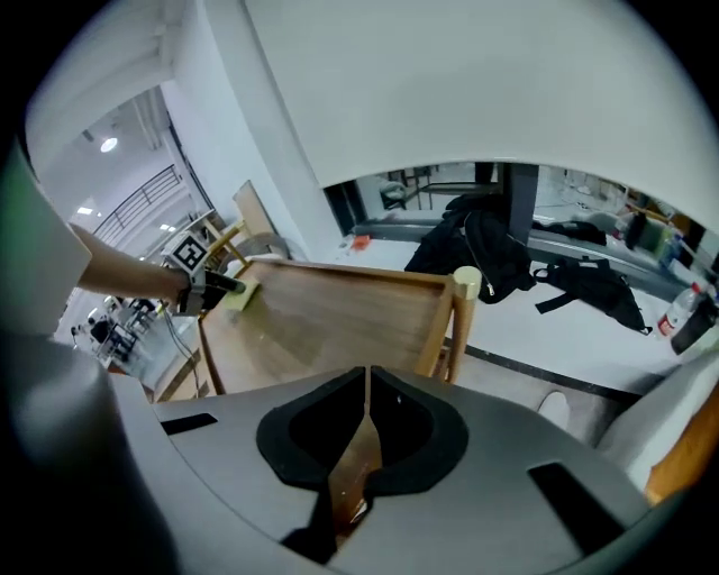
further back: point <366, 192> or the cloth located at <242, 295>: Point <366, 192>
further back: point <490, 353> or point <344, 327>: Point <490, 353>
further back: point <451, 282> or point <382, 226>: Point <382, 226>
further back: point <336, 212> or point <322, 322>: Point <336, 212>
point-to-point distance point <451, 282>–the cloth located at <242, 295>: 429 millimetres
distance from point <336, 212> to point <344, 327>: 916 millimetres
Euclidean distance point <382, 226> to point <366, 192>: 333 millimetres
